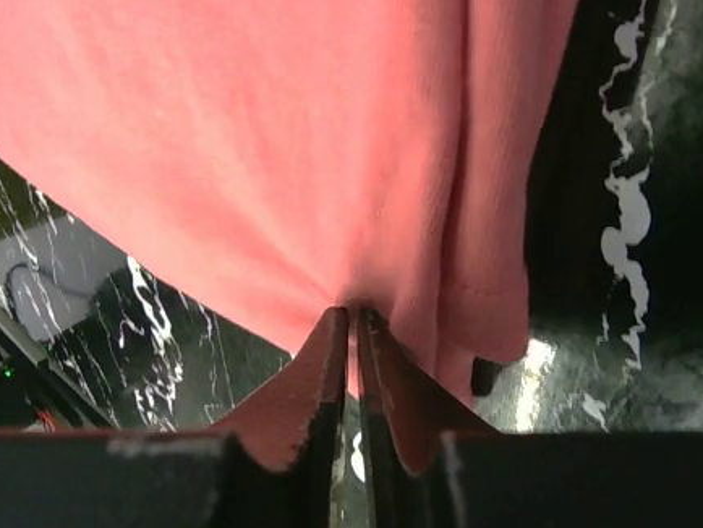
Work out which of the spot at pixel (208, 279) and the spot at pixel (598, 410) is closer to the camera.

spot at pixel (598, 410)

The spot at pixel (259, 421) — depth? (in cm) A rough figure will do. Number only.

8

How far into the scene is the spot at pixel (34, 264), counting from the camera? (in cm) A rough figure will do. Number only.

39

Hey, which is nearer the camera, the spot at pixel (303, 156) or the spot at pixel (46, 217)?

spot at pixel (303, 156)

How far does the camera sit from the spot at pixel (52, 161)? (in cm) A rough figure will do. Number only.

20

